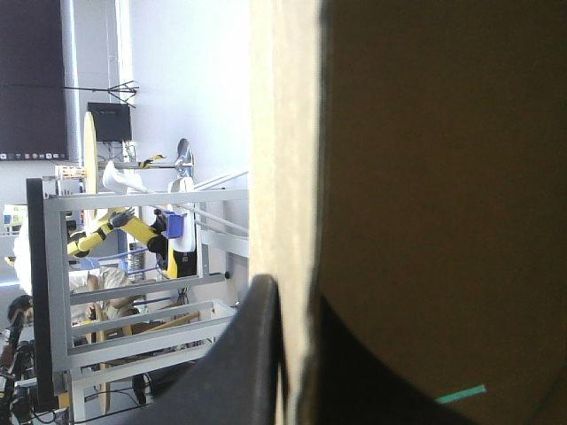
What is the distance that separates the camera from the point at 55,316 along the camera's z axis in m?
1.01

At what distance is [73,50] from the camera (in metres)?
3.97

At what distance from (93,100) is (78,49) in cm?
46.7

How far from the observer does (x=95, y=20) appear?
13.320ft

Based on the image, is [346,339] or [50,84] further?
[50,84]

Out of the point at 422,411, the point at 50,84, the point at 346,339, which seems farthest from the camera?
the point at 50,84

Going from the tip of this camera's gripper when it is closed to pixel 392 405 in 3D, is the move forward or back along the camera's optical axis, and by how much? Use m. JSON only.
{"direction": "back", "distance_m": 0.059}

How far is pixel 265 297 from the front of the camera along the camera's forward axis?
0.328 ft

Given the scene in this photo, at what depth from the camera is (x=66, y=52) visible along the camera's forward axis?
395.2 centimetres

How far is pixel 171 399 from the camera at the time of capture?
65 mm

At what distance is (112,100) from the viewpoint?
412.4 cm

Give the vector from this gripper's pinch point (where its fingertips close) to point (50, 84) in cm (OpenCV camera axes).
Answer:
(-201.6, -96.3, 375.8)

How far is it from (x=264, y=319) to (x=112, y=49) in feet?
14.92

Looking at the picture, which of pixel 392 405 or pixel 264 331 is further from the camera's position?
pixel 264 331

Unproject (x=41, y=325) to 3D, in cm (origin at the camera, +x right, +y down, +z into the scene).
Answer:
(-53.2, 30.1, 98.6)

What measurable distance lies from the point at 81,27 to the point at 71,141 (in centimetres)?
104.5

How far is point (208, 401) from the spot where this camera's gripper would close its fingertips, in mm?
58

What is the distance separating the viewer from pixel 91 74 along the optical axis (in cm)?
403.7

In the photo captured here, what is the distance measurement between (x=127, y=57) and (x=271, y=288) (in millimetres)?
4469

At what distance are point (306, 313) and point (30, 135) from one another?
14.161 ft

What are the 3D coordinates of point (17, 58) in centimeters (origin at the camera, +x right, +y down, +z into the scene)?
(-223.2, -112.3, 376.3)

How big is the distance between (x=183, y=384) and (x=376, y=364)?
0.03 metres

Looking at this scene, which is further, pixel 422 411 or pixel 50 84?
pixel 50 84

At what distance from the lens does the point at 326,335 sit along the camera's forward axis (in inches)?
3.31

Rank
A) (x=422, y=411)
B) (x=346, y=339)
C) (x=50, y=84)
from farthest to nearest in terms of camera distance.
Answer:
(x=50, y=84) > (x=346, y=339) > (x=422, y=411)

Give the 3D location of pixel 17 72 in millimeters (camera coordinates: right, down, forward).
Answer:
(-2231, -1009, 3761)
